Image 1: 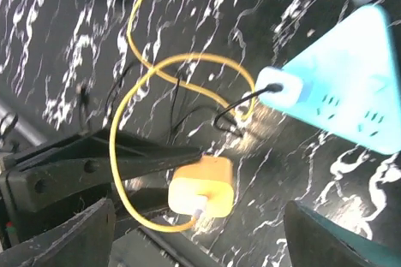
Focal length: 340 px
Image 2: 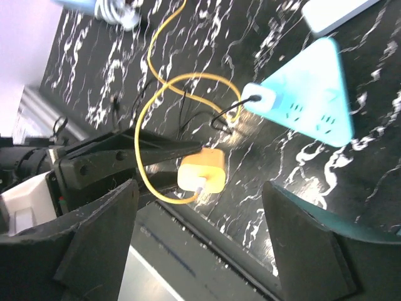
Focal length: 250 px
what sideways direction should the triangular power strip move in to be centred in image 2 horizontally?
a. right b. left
b
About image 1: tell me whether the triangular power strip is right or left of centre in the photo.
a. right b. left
a
